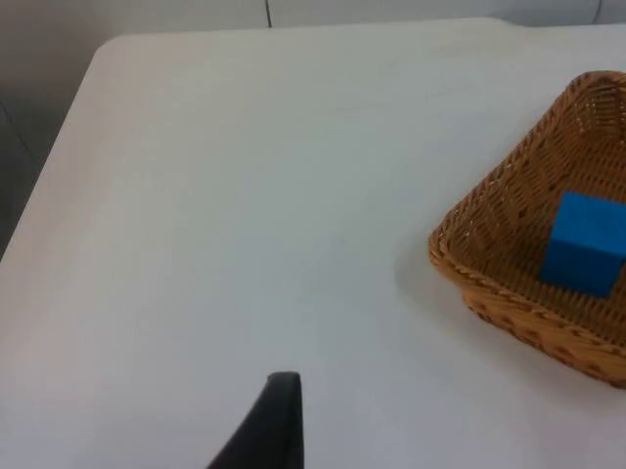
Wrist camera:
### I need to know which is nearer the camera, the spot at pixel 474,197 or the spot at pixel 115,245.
The spot at pixel 474,197

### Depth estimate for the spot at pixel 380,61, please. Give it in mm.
Roughly 695 mm

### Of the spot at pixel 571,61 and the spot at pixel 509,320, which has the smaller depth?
The spot at pixel 509,320

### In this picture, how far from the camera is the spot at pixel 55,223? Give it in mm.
Roughly 554 mm

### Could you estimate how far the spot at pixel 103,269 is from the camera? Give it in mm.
Roughly 514 mm

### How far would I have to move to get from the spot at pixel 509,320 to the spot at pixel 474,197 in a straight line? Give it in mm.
Roughly 96 mm

